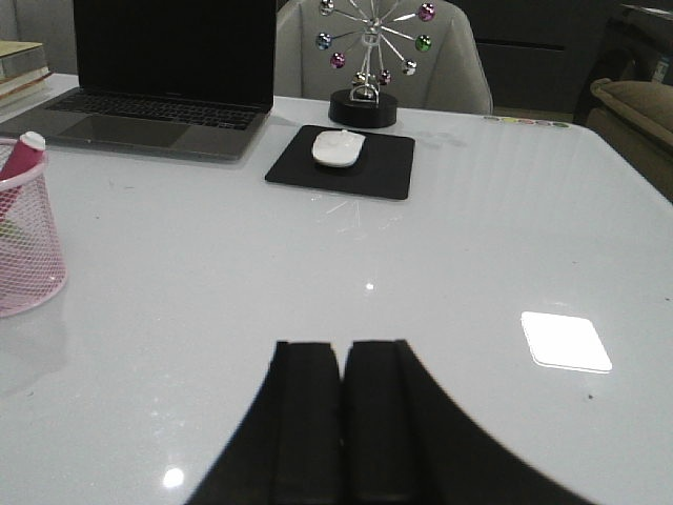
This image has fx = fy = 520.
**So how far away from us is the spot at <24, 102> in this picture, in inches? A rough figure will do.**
I'd say 30in.

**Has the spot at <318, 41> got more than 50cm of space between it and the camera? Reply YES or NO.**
YES

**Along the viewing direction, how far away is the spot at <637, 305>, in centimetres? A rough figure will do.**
That's 43cm.

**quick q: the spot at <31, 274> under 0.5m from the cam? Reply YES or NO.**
YES

